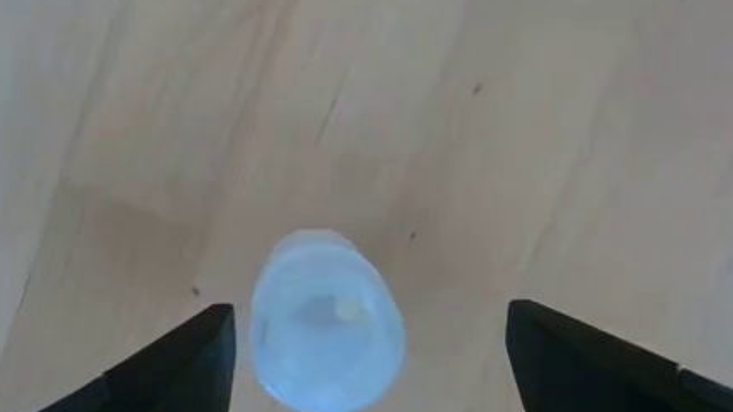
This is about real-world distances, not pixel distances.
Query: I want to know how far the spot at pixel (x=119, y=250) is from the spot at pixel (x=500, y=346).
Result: roughly 121 millimeters
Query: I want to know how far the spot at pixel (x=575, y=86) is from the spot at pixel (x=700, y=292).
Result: roughly 77 millimeters
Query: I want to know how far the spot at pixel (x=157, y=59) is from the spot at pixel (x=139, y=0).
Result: roughly 17 millimeters
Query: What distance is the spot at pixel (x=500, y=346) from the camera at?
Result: roughly 172 millimeters
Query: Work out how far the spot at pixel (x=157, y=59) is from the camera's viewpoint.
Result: roughly 155 millimeters
